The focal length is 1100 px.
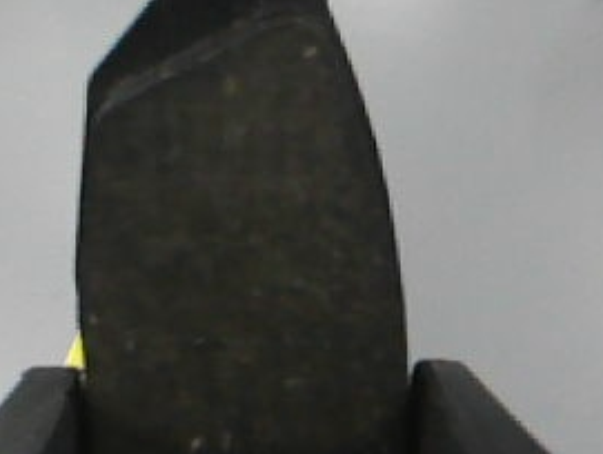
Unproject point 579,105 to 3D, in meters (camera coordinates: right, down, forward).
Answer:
(0.551, -0.242, 2.209)

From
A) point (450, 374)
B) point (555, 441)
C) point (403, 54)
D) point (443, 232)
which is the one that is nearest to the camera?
point (450, 374)

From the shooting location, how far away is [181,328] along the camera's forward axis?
127 millimetres

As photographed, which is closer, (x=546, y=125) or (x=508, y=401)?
(x=508, y=401)

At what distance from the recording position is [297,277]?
0.13 m

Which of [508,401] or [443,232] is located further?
[443,232]

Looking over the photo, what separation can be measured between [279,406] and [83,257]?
0.03 meters

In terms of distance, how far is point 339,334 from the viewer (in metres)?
0.13

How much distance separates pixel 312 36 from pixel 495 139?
2019 millimetres

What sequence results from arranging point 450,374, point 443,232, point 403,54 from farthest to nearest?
point 403,54 > point 443,232 > point 450,374

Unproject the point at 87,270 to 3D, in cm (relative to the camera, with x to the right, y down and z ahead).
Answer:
(-2.5, 0.5, 12.7)

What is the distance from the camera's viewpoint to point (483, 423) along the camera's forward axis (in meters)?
0.10

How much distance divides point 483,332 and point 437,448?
5.261 ft

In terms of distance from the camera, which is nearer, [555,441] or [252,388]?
[252,388]

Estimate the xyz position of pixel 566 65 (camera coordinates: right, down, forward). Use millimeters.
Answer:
(556, -341, 2337)

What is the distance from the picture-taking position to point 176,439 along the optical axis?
0.13 m

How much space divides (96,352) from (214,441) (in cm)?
1.7

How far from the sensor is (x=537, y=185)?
198.7 cm

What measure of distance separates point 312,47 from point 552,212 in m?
1.85

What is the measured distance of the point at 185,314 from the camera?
0.13 meters

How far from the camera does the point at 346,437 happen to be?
0.422 ft

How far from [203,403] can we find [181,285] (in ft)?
0.04

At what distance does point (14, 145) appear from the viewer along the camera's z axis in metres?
1.84
